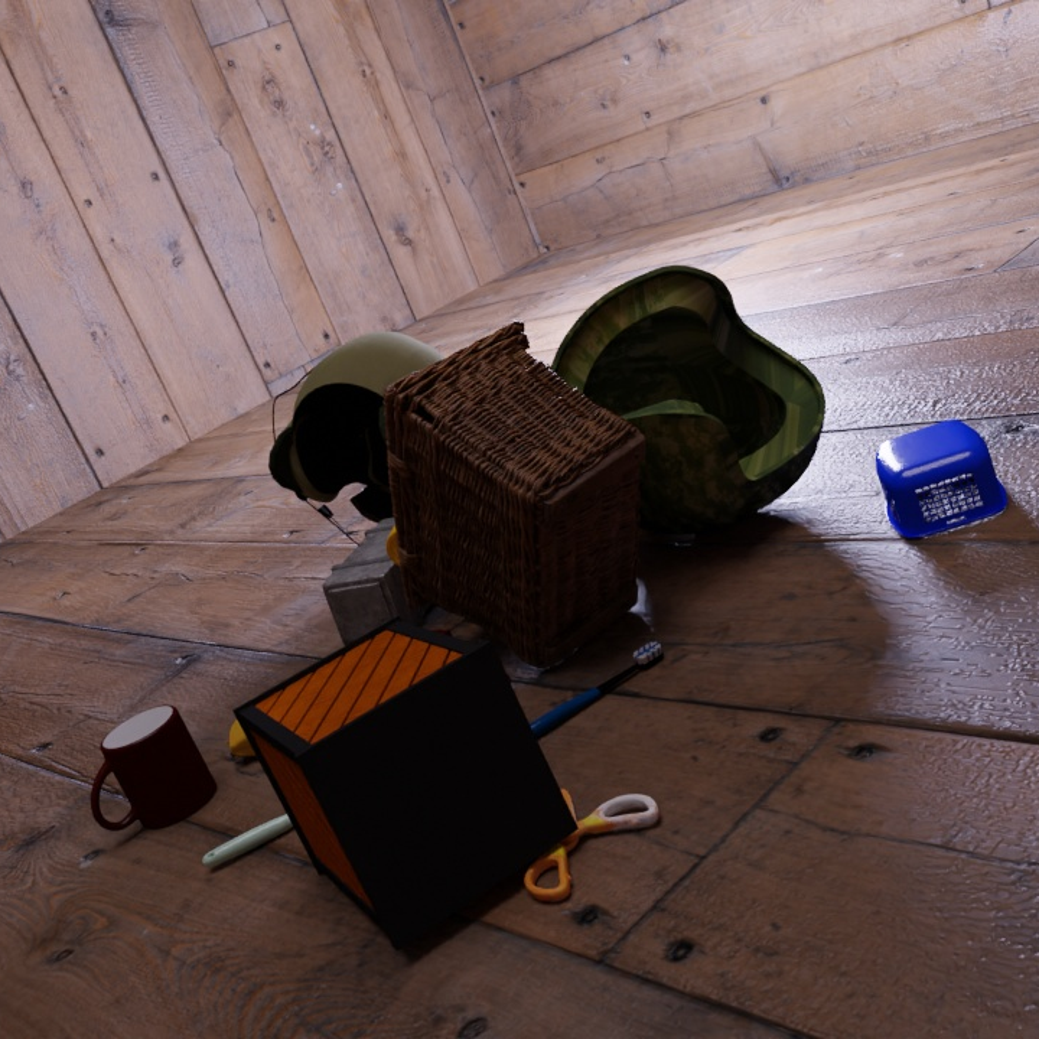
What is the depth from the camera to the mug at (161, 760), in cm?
116.6
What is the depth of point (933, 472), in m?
1.09
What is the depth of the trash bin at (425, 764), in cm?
89.7
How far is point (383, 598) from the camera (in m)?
1.32
